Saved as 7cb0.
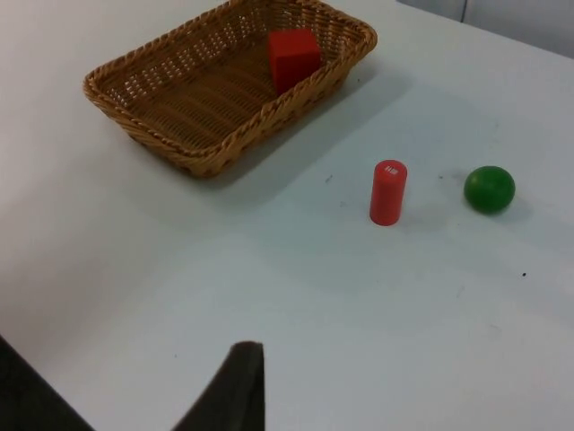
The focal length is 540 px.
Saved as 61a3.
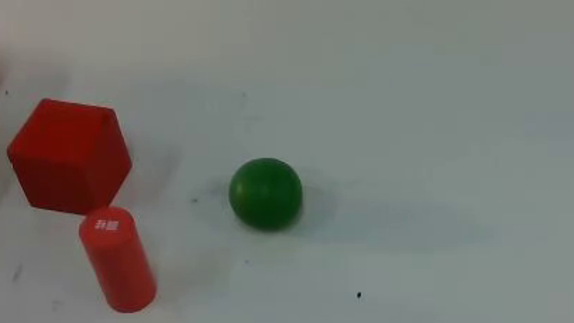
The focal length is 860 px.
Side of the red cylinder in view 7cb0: right.
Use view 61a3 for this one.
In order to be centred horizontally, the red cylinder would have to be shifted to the right.
